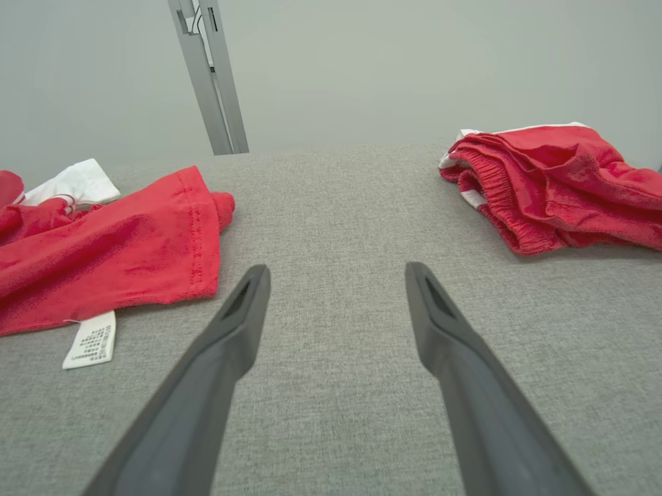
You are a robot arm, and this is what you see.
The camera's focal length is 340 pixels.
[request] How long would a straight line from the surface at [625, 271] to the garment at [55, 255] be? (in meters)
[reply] 0.356 m
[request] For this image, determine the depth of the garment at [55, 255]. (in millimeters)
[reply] 198 mm
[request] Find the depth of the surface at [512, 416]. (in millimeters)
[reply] 61 mm
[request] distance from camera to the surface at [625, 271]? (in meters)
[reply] 0.215 m
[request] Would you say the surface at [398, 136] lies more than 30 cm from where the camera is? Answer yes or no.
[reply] Yes
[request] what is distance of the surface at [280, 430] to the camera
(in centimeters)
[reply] 15.1 cm
